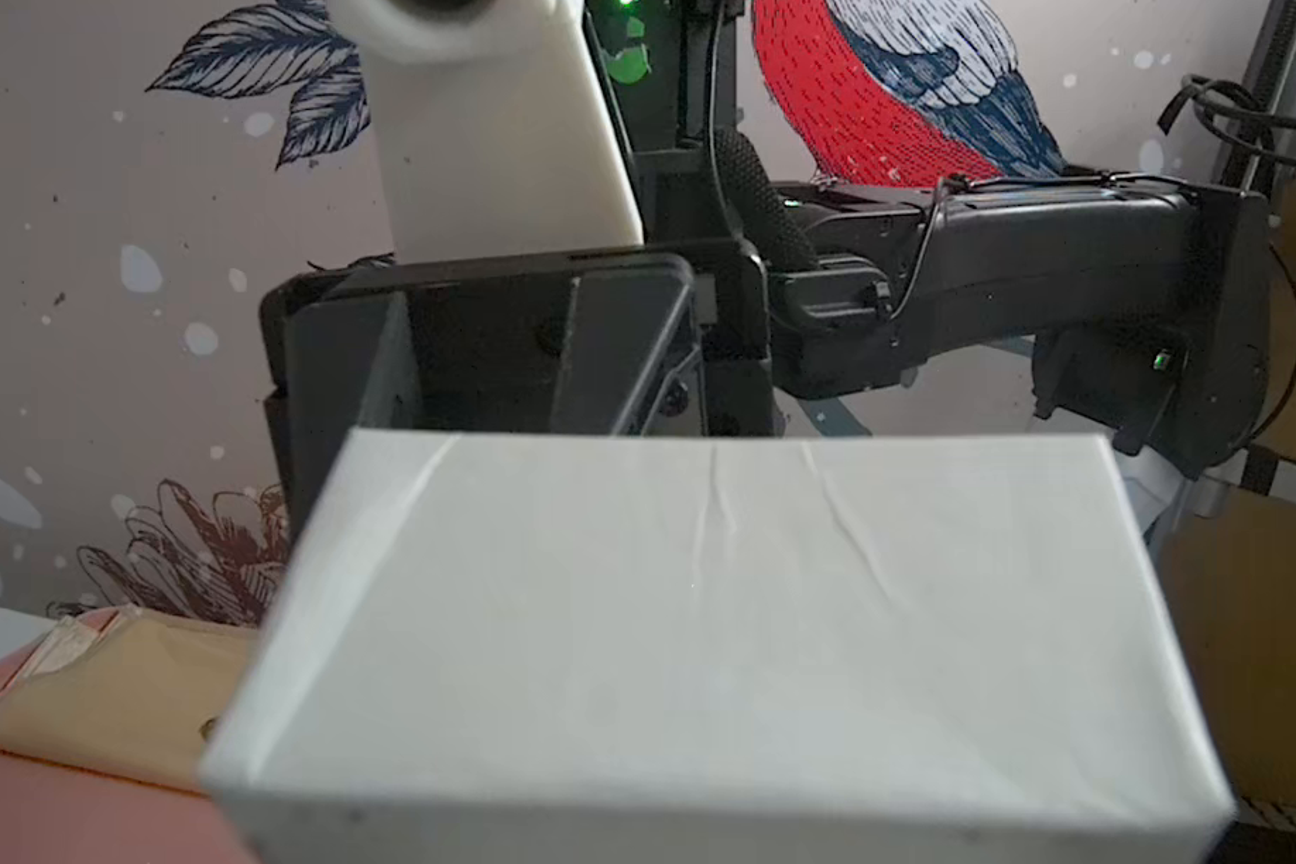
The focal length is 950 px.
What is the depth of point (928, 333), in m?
0.321
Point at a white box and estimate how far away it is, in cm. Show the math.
Pixel: (713, 774)
Edge pixels: (202, 774), (1223, 780)
Size in pixels = √((1223 - 202)² + (780 - 774)²) = 1021 px
Physical size ≈ 7.1 cm
Depth = focal length × physical size / size in pixels = 950 × 7.1 / 1021 = 6.6 cm
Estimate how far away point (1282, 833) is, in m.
0.811
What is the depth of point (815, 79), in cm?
69.4
